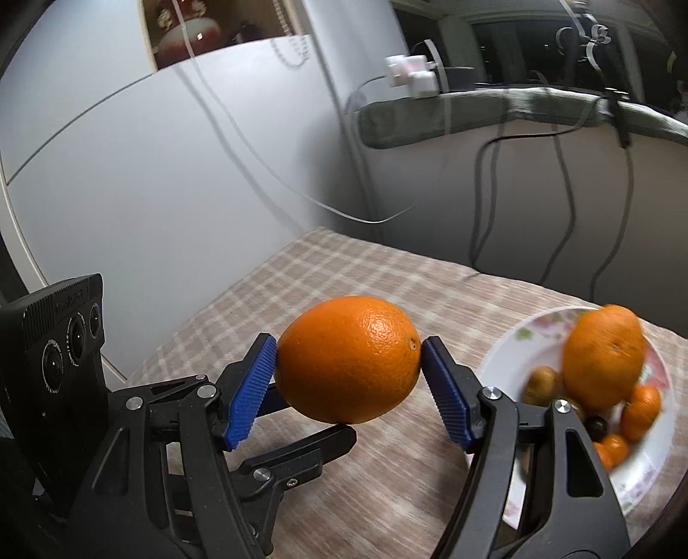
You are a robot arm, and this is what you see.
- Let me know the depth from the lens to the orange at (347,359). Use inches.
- About 3.7 inches
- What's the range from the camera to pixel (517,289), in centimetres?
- About 23.6 centimetres
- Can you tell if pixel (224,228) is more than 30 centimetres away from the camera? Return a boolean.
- True
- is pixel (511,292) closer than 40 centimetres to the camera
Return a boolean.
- True
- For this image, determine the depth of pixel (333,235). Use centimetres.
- About 45.1 centimetres
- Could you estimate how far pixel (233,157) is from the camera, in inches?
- About 14.5 inches
